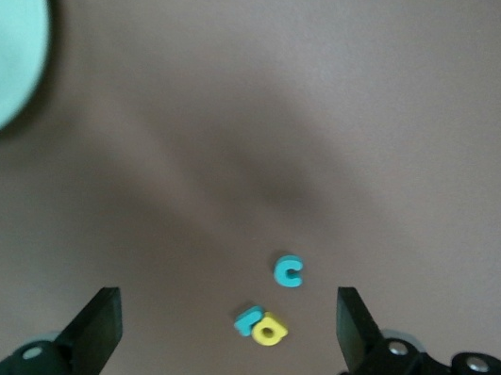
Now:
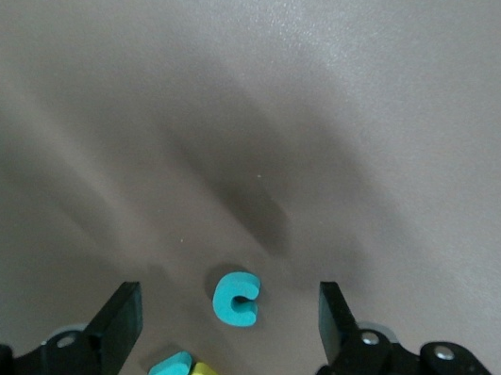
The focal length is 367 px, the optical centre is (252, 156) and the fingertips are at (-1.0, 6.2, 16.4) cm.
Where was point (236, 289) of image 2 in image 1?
[288, 265]
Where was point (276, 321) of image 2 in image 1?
[314, 284]
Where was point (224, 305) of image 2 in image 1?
[281, 275]
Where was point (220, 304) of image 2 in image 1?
[278, 274]
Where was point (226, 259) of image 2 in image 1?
[280, 247]
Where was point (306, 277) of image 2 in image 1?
[330, 257]
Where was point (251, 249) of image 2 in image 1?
[295, 240]
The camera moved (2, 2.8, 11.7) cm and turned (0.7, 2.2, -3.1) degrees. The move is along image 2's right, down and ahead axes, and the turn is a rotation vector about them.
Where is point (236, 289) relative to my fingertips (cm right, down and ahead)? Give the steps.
Same point in image 1: (288, 265)
Lens distortion: small
With the camera's turn undone = (288, 265) rotated by (-0.7, -2.2, 3.1) degrees = (268, 271)
Disparity in x = 268 − 236 = 32 px
Pixels from centre = 268 − 252 = 16 px
Depth = (focal length × move right − pixels from centre × move ahead) / disparity = (367 × 2 − 16 × 11.7) / 32 = (734 − 187.2) / 32 = 546.8 / 32 = 17.1 cm
Right of the camera = (x − centre x) × depth / focal length = (236 − 252) × 17.1 / 367 = -0.7 cm
Down from the camera = (y − centre y) × depth / focal length = (289 − 156) × 17.1 / 367 = 6.2 cm
Offset = (right, down, depth) − fingertips = (-0.7, 6.2, 17.1) − (-1.0, 6.2, 16.4) = (0.3, 0.0, 0.7) cm
Between the fingers? maybe
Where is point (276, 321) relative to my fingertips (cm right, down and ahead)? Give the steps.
Same point in image 1: (314, 284)
Lens distortion: small
With the camera's turn undone = (314, 284) rotated by (-0.7, -2.2, 3.1) degrees = (293, 291)
Disparity in y = 291 − 321 = -30 px
Pixels from centre = 291 − 156 = 135 px
Depth = (focal length × move down − pixels from centre × move ahead) / disparity = (367 × 2.8 − 135 × 11.7) / (-30) = (1027.6 − 1579.5) / (-30) = -551.9 / (-30) = 18.4 cm
Right of the camera = (x − centre x) × depth / focal length = (276 − 252) × 18.4 / 367 = 1.2 cm
Down from the camera = (y − centre y) × depth / focal length = (321 − 156) × 18.4 / 367 = 8.3 cm
Offset = (right, down, depth) − fingertips = (1.2, 8.3, 18.4) − (-1.0, 6.2, 16.4) = (2.2, 2.1, 2.0) cm
Between the fingers? no
